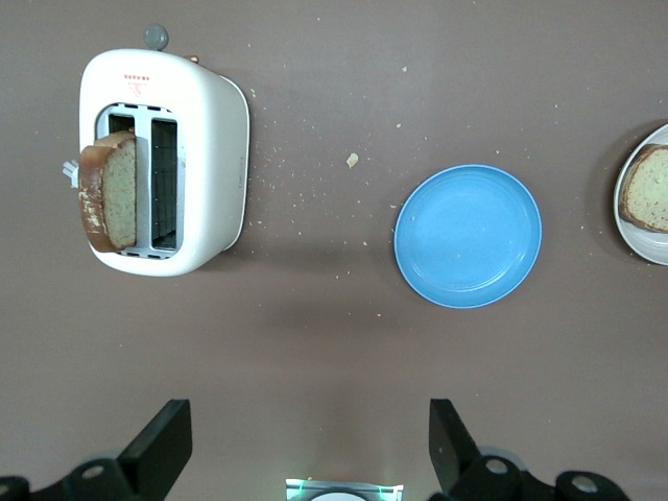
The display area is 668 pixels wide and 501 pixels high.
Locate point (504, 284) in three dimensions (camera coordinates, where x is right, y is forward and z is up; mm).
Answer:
(235, 567, -41)

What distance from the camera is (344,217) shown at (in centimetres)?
56.4

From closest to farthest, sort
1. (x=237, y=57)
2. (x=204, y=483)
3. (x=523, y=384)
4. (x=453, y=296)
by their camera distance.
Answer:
(x=237, y=57) < (x=453, y=296) < (x=523, y=384) < (x=204, y=483)

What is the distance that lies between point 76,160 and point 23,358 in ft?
1.087

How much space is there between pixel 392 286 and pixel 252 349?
23.4 cm

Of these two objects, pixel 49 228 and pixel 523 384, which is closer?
pixel 49 228

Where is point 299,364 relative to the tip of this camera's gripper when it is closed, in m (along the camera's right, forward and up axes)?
(-0.049, 0.457, -0.107)

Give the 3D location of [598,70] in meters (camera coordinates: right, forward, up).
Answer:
(0.333, 0.510, 0.235)

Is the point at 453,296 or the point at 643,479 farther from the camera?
the point at 643,479

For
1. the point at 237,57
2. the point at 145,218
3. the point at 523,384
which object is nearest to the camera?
the point at 145,218

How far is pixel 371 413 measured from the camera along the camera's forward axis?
0.641 meters

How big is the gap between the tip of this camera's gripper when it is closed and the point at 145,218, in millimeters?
321

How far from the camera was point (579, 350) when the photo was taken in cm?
60.6

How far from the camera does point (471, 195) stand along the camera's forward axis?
1.796 ft

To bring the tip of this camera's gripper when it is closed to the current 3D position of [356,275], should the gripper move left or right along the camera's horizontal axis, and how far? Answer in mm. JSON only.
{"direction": "right", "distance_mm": 38}

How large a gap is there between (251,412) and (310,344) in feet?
0.509

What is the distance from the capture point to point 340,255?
0.577m

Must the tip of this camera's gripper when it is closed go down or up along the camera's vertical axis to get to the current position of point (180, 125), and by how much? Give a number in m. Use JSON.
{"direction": "up", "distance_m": 0.186}

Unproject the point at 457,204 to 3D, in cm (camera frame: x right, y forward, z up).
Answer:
(16.4, 55.1, 6.9)

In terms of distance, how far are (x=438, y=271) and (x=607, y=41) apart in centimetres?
35.8

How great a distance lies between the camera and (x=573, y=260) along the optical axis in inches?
22.53

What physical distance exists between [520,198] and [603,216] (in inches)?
5.02

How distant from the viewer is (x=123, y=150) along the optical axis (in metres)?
0.370

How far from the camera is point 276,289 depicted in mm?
592

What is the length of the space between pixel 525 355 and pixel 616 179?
0.918 feet

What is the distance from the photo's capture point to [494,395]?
2.060 ft
